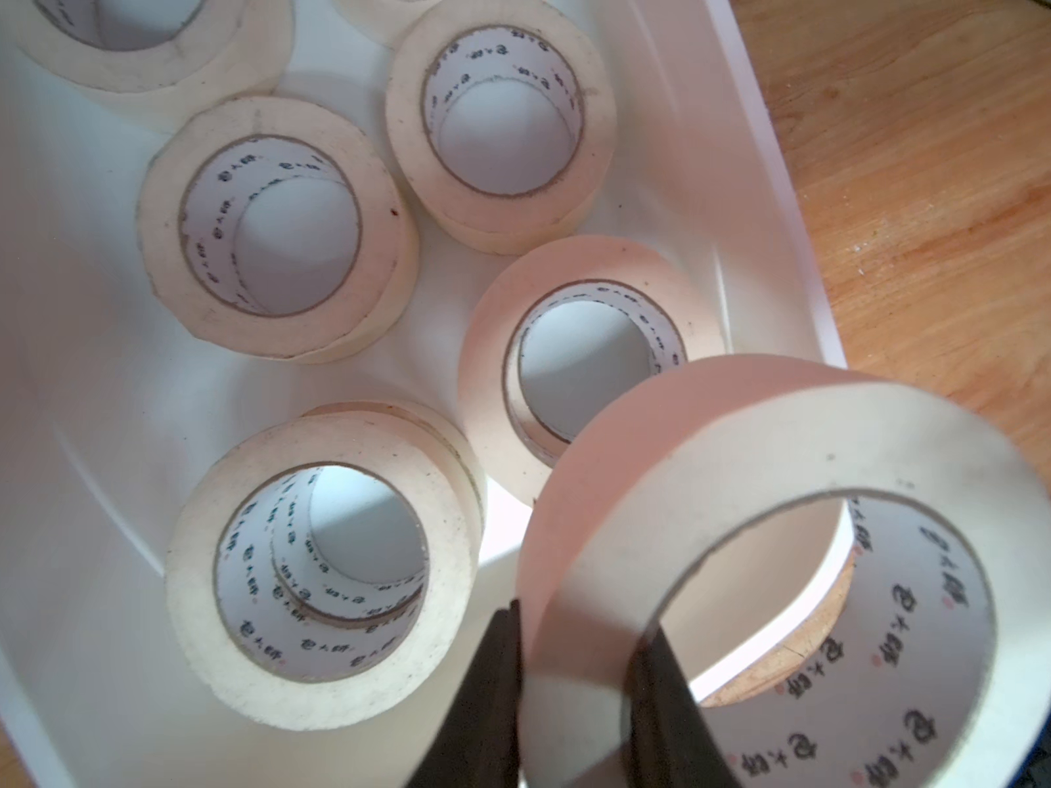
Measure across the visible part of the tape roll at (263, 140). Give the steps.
Physical size ≈ 11.3 cm
Edges: (263, 356), (295, 99)
Size in pixels = √((295 - 263)² + (356 - 99)²) = 259 px
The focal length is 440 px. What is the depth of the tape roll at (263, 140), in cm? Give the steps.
Depth = focal length · physical size / size in pixels = 440 · 11.3 / 259 = 19.2 cm
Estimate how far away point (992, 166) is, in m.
0.299
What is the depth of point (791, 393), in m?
0.072
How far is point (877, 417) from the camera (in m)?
0.076
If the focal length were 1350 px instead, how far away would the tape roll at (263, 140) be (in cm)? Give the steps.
Depth = focal length · physical size / size in pixels = 1350 · 11.3 / 259 = 58.9 cm
